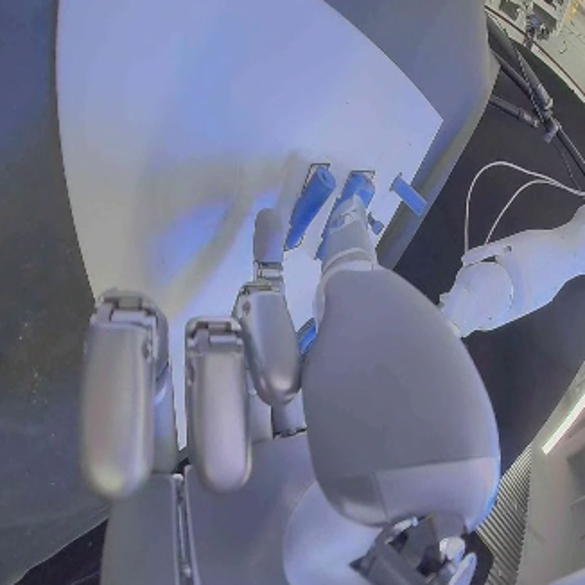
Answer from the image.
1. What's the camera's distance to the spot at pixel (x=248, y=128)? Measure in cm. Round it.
Roughly 10 centimetres.
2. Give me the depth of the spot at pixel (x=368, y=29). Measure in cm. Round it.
Roughly 10 centimetres.
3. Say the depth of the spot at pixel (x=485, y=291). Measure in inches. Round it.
Roughly 12 inches.
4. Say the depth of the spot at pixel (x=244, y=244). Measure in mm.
Roughly 149 millimetres.
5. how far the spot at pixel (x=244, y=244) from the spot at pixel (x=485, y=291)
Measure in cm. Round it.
Roughly 37 centimetres.
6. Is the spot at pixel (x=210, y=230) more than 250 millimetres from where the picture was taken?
No.
